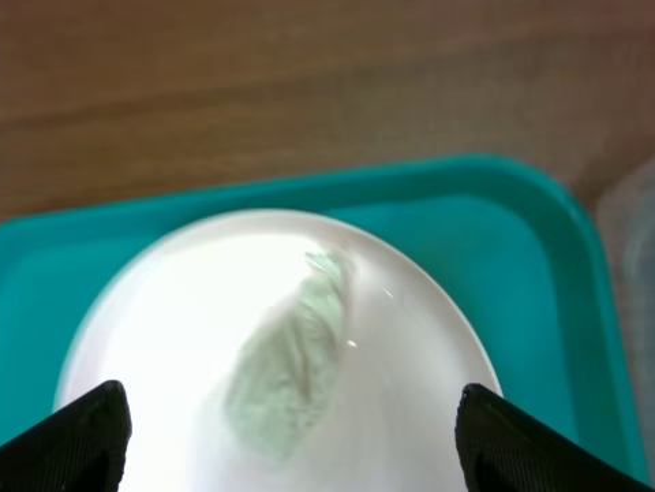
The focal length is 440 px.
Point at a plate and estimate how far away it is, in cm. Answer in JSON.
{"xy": [187, 301], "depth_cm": 20.4}
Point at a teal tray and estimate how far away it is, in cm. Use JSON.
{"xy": [493, 227], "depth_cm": 19.1}
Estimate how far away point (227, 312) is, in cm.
20.2
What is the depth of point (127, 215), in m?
0.217
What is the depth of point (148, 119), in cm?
24.1
